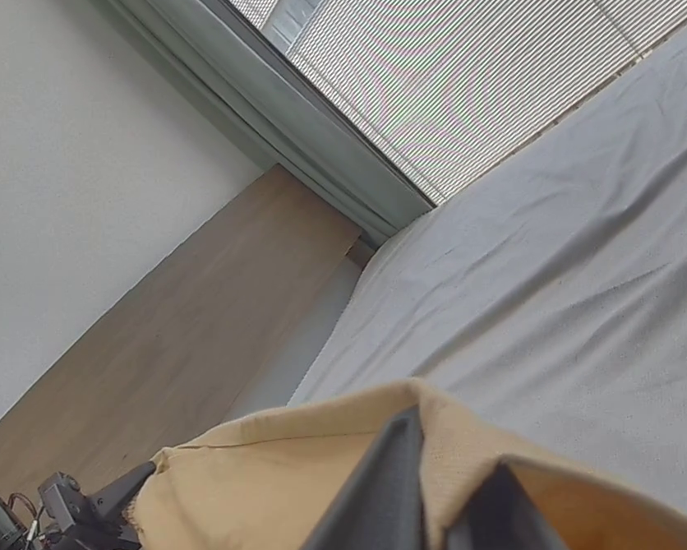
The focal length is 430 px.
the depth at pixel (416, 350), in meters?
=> 0.721 meters.
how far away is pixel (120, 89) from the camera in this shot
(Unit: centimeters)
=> 134.4 centimeters.
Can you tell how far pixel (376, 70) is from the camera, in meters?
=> 1.232 meters.
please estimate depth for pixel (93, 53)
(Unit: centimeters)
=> 132.5 centimeters.
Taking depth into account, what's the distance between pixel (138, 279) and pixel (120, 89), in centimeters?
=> 69.4 centimeters.
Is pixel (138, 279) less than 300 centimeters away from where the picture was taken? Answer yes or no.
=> Yes.
